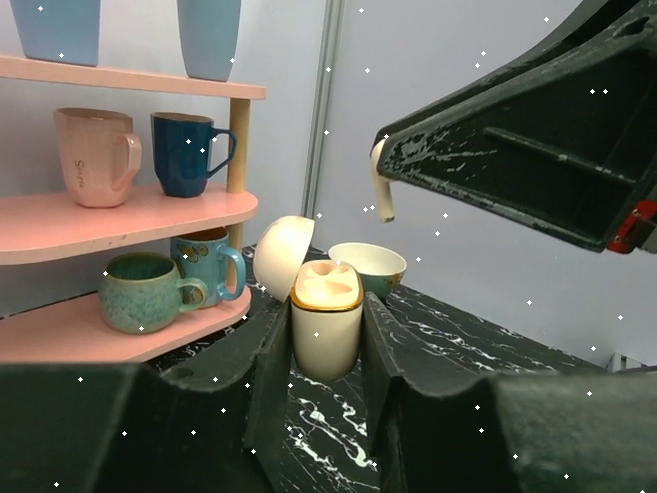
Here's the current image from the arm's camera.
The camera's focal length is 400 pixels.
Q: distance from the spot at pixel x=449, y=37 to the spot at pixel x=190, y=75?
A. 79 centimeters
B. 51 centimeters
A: B
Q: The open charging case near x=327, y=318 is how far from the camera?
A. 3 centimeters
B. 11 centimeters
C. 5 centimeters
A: B
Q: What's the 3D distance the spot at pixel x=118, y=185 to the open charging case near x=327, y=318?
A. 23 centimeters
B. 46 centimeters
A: B
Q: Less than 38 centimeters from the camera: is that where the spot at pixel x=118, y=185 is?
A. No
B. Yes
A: A
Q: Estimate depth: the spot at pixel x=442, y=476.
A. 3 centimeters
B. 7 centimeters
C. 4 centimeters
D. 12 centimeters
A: C
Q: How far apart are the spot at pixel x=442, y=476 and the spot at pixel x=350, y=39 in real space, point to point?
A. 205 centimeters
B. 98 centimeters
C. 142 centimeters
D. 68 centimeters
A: B
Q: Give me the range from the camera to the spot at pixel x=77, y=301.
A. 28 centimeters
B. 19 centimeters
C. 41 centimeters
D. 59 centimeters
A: D
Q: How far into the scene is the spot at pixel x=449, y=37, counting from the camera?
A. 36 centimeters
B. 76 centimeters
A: B
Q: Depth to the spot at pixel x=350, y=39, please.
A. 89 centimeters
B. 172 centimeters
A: A
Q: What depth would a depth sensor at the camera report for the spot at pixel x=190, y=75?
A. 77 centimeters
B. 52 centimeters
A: B
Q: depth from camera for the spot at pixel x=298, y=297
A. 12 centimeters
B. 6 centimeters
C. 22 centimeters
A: A
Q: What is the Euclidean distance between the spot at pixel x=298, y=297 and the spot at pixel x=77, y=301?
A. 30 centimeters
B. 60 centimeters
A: B
